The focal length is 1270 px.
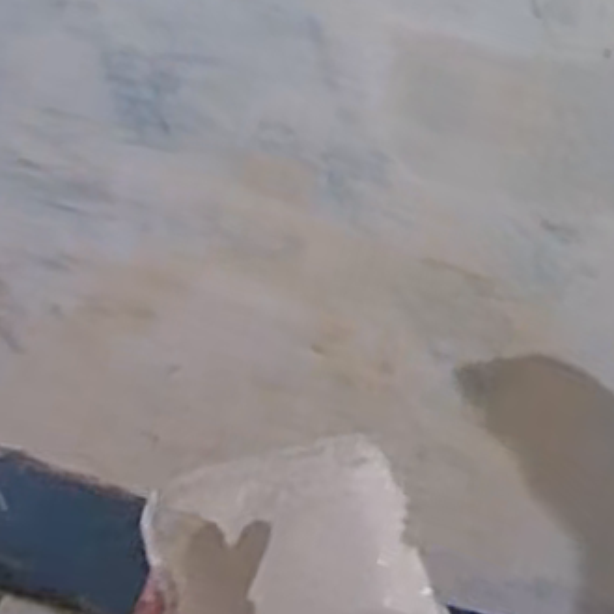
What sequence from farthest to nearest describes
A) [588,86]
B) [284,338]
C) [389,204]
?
1. [284,338]
2. [389,204]
3. [588,86]

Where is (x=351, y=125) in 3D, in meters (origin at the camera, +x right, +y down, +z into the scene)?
(0.025, -0.103, 0.718)

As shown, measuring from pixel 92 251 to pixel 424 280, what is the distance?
25.6cm

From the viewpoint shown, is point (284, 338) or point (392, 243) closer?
point (392, 243)

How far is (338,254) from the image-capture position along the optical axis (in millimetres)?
815

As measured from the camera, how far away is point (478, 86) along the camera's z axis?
0.640 metres

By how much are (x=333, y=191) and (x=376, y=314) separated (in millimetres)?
129

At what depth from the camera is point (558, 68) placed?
60.6 cm

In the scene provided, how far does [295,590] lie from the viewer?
2.007 feet

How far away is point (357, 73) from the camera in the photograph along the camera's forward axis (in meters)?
0.673

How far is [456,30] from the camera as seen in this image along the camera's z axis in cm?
61.7

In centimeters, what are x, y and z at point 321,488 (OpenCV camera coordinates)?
(0.8, 8.6, 62.5)

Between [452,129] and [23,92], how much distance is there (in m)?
0.289

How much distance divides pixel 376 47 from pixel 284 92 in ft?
0.265

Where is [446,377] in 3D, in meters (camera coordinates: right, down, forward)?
(0.096, 0.048, 0.871)

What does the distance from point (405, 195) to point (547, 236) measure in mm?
86

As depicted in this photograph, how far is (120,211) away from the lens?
2.878 feet

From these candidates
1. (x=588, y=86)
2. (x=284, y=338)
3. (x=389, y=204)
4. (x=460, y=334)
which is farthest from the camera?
(x=284, y=338)

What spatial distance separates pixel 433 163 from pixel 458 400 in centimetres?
23.4

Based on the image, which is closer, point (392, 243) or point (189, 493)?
point (189, 493)

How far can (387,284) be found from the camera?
817 mm

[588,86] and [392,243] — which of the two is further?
[392,243]

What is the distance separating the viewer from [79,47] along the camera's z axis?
30.12 inches
